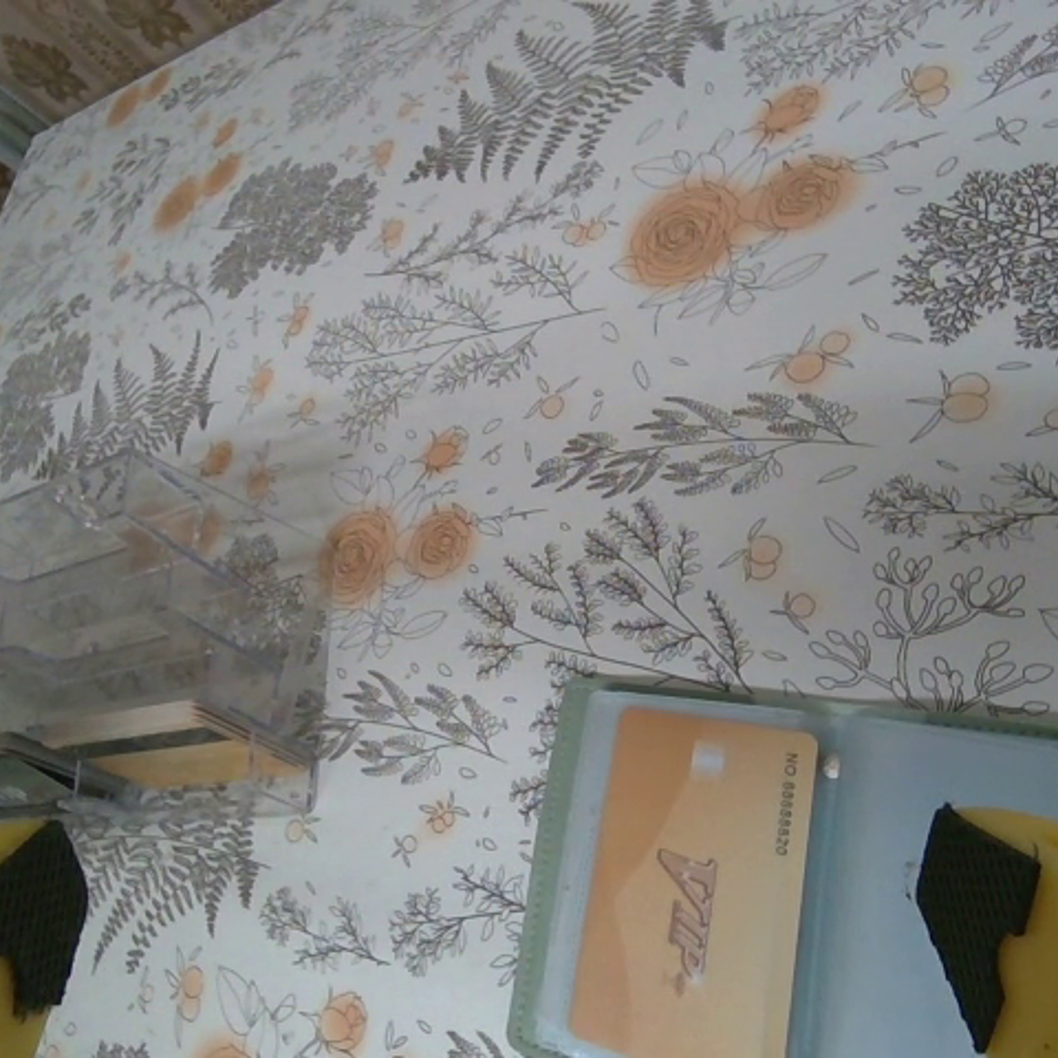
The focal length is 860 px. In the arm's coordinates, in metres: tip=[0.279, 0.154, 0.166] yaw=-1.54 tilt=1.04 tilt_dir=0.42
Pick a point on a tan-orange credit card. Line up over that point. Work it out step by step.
Tan-orange credit card: at (697, 904)
Spot straight below the gripper: (833, 914)
Gap right in the picture ≈ -0.032 m
Gap up in the picture ≈ 0.003 m
Picture right, in the arm's axes = (cos(yaw), sin(yaw)) = (cos(-1.54), sin(-1.54)) = (0.031, -1.000)
Picture up, in the arm's axes = (-sin(yaw), cos(yaw)) = (1.000, 0.031)
Move = gap right * picture right + gap up * picture up = -0.032 * (0.031, -1.000) + 0.003 * (1.000, 0.031) = (0.002, 0.032) m
Target = tip + move = (0.279, 0.154) + (0.002, 0.032) = (0.281, 0.186) m
Distance to move = sqrt(0.002^2 + 0.032^2) = 0.032 m
Lined up before moving (within 0.02 m)? 0.032 >= 0.02, so no
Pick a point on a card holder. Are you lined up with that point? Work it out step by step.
Card holder: at (876, 882)
Spot straight below the gripper: (833, 914)
Gap right in the picture ≈ 0.010 m
Gap up in the picture ≈ 0.006 m
Picture right, in the arm's axes = (cos(yaw), sin(yaw)) = (cos(-1.54), sin(-1.54)) = (0.031, -1.000)
Picture up, in the arm's axes = (-sin(yaw), cos(yaw)) = (1.000, 0.031)
Move = gap right * picture right + gap up * picture up = 0.010 * (0.031, -1.000) + 0.006 * (1.000, 0.031) = (0.006, -0.010) m
Target = tip + move = (0.279, 0.154) + (0.006, -0.010) = (0.285, 0.144) m
Distance to move = sqrt(0.006^2 + (-0.010)^2) = 0.012 m
Lined up (within 0.02 m)? 0.012 < 0.02, so yes
